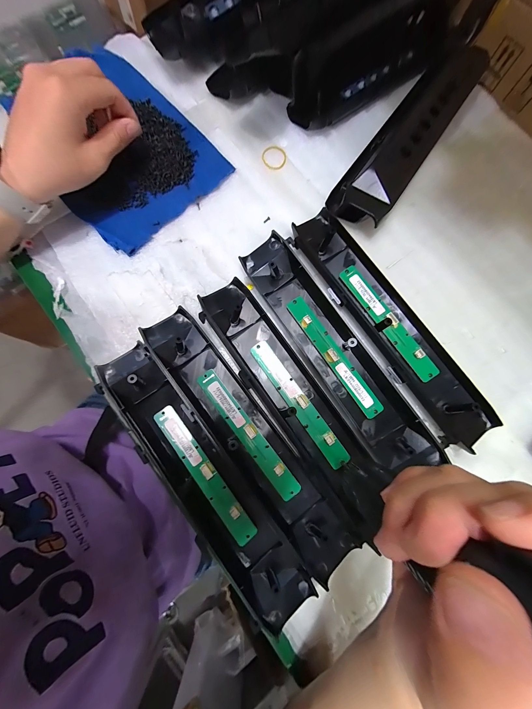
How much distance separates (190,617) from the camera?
2.915 ft

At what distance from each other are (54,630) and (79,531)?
0.222ft

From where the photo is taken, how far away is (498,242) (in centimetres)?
30.1

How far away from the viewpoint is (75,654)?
168 mm

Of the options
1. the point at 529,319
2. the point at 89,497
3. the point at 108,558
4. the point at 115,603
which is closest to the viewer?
the point at 115,603

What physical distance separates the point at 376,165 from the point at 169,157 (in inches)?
8.74

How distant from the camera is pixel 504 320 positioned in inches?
10.89

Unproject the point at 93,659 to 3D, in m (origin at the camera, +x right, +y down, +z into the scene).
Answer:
(-0.115, 0.203, 0.174)

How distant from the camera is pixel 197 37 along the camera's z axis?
0.971 ft

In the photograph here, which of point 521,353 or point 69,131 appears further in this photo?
point 521,353

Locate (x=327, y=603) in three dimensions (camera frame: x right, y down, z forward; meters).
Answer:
(0.055, 0.220, 0.232)

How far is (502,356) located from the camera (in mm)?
267

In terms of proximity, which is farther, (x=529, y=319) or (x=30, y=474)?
(x=529, y=319)

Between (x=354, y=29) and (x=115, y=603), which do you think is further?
(x=354, y=29)

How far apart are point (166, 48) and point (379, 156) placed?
26.6cm

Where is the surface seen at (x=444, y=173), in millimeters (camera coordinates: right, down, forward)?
(214, -217, 313)

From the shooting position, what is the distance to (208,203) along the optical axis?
0.985 ft

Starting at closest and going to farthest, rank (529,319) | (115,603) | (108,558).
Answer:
(115,603) → (108,558) → (529,319)

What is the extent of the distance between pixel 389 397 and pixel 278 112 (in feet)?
1.190

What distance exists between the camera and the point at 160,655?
755mm

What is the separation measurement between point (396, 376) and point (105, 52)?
50.9cm

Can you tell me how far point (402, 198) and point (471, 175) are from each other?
9.6 centimetres

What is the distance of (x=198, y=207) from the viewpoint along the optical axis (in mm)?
298
